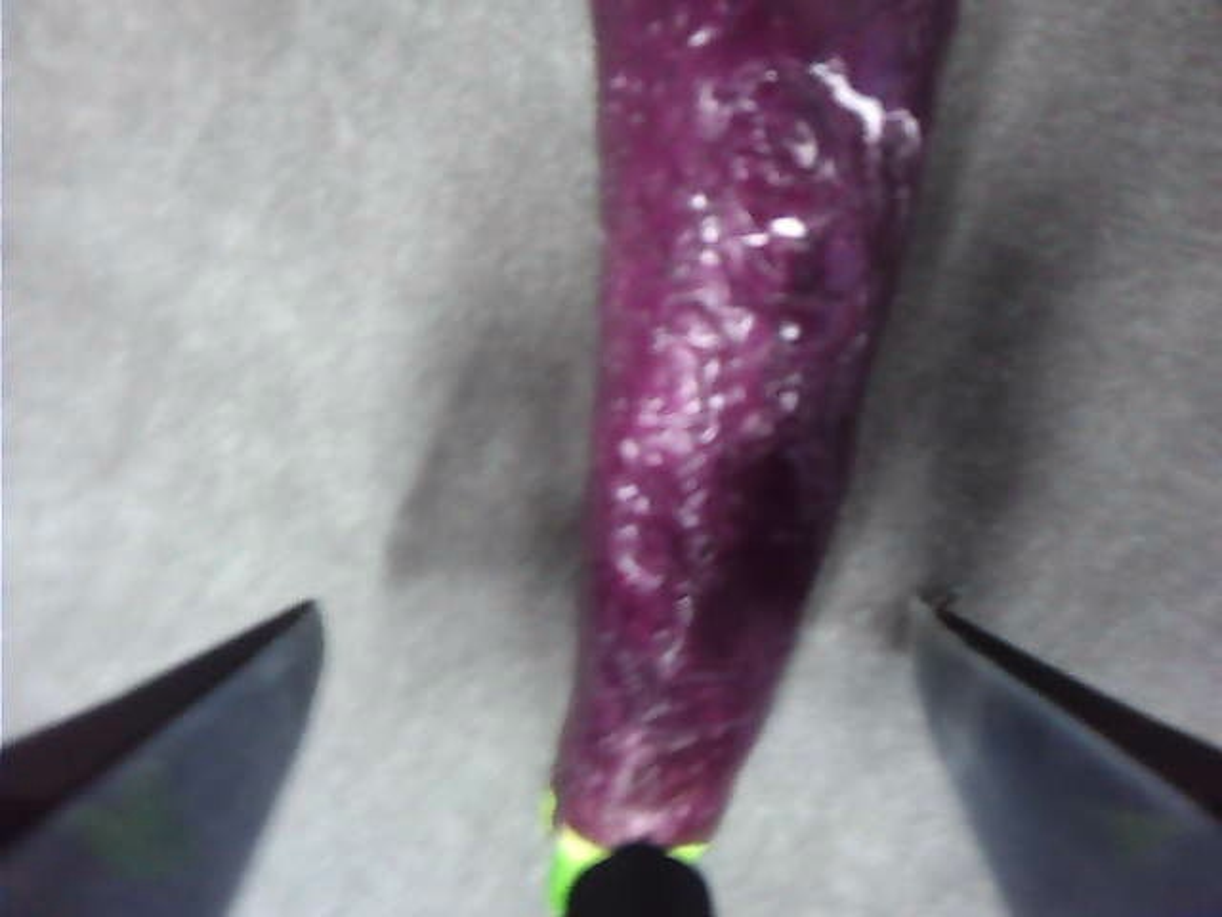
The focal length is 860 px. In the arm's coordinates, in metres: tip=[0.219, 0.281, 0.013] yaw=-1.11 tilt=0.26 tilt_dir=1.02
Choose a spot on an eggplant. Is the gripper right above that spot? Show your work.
Eggplant: at (766, 123)
Going straight down, the gripper lands at: (625, 622)
Gap right in the picture ~ 0.018 m
Gap up in the picture ~ 0.066 m
Picture right, in the arm's axes = (cos(yaw), sin(yaw)) = (cos(-1.11), sin(-1.11)) = (0.445, -0.896)
Picture up, in the arm's axes = (-sin(yaw), cos(yaw)) = (0.896, 0.445)
Move = gap right * picture right + gap up * picture up = 0.018 * (0.445, -0.896) + 0.066 * (0.896, 0.445) = (0.067, 0.013) m
Goal = tip + move = (0.219, 0.281) + (0.067, 0.013) = (0.286, 0.294) m
Length of the move = sqrt(0.067**2 + 0.013**2) = 0.068 m
Lined up (within 0.02 m)? 0.068 >= 0.02, so no
